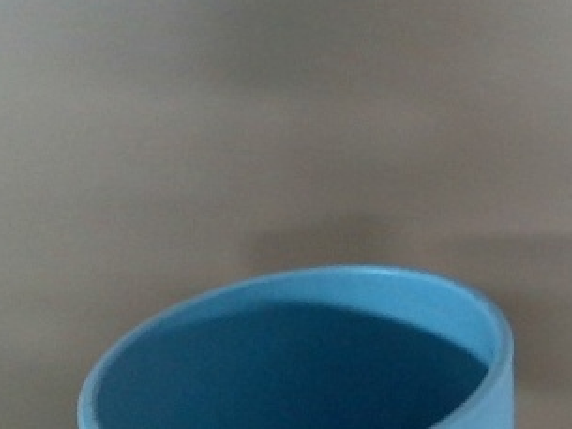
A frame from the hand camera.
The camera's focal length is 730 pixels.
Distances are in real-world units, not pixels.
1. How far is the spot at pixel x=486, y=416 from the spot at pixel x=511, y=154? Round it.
Straight line: 0.10m.
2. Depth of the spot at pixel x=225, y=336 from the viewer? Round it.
Somewhere near 0.16m.
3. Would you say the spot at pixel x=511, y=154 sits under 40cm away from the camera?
Yep.
